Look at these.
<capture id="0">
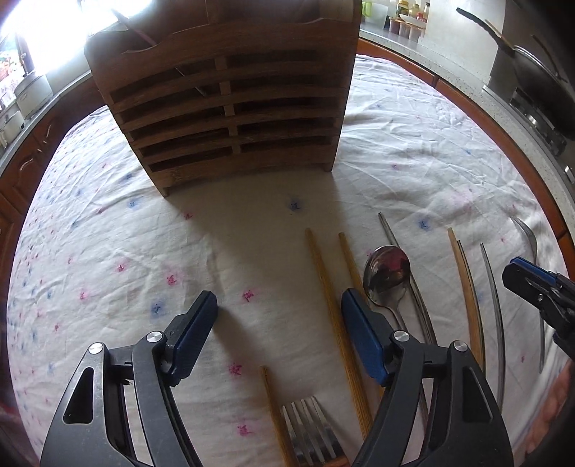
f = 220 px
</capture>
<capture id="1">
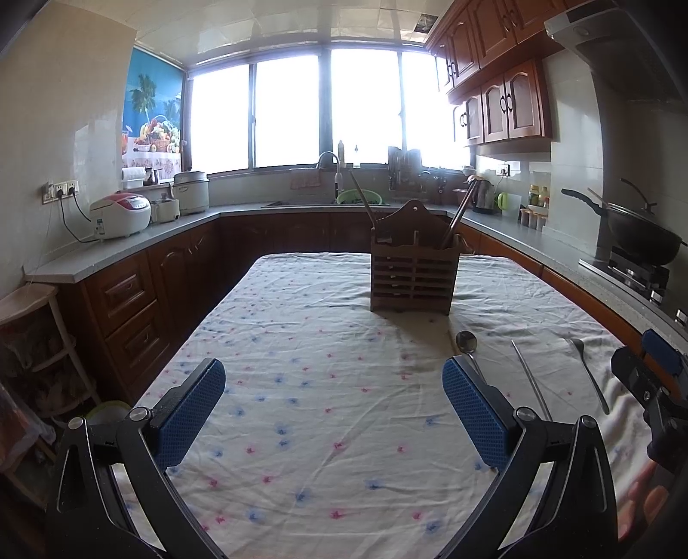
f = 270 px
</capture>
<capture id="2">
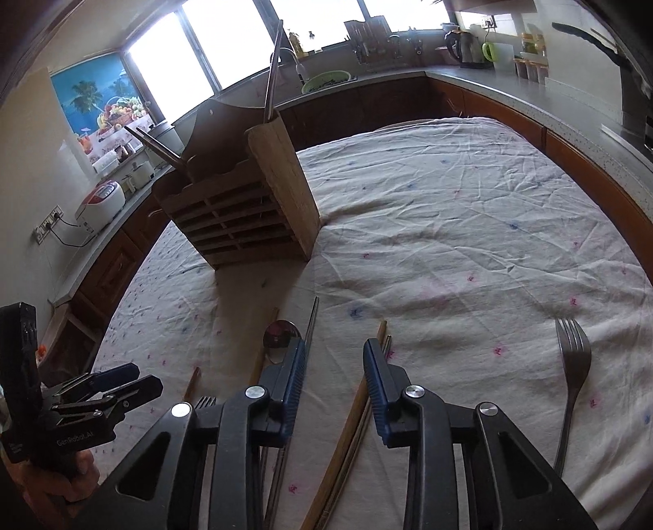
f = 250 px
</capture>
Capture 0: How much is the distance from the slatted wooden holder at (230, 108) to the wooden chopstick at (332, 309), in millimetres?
127 millimeters
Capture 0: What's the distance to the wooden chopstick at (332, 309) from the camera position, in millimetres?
114 millimeters
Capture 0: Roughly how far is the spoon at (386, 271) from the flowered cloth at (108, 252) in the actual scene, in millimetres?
192 millimeters
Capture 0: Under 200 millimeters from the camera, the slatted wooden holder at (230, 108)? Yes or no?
yes
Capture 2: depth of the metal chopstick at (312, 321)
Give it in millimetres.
200 millimeters
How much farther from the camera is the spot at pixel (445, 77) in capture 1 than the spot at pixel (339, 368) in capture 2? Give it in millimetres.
1252 millimeters
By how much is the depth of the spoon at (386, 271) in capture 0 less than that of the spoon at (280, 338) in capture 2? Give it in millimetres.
70 millimeters
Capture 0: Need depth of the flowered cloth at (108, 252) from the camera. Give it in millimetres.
135 millimeters
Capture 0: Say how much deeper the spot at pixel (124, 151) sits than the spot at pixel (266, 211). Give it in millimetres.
50 millimeters
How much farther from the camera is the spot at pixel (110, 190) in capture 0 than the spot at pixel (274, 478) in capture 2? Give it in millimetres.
42 millimeters
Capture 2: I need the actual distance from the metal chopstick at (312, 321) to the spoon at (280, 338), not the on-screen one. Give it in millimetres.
32 millimeters
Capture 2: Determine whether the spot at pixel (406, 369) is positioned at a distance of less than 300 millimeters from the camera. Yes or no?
yes
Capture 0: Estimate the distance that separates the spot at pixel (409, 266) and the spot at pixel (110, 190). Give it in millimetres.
251 millimeters
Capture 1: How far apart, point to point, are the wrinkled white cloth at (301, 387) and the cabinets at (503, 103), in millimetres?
1619 millimeters
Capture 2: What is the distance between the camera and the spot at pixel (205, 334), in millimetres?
228 millimeters
